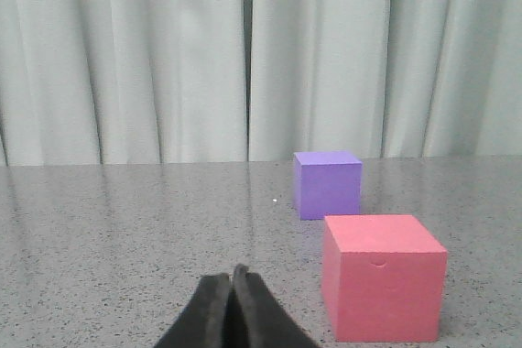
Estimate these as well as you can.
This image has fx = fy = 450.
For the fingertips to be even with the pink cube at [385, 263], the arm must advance 13.2 cm.
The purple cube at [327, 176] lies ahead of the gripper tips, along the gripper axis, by 33.5 cm.
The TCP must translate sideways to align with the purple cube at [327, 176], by 10.3 cm to the right.
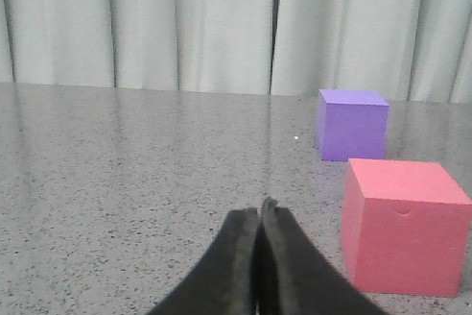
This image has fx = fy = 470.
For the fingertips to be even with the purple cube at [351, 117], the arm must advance 33.5 cm.
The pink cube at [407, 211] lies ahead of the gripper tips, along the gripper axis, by 13.1 cm.
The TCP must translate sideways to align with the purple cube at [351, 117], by 9.6 cm to the right.
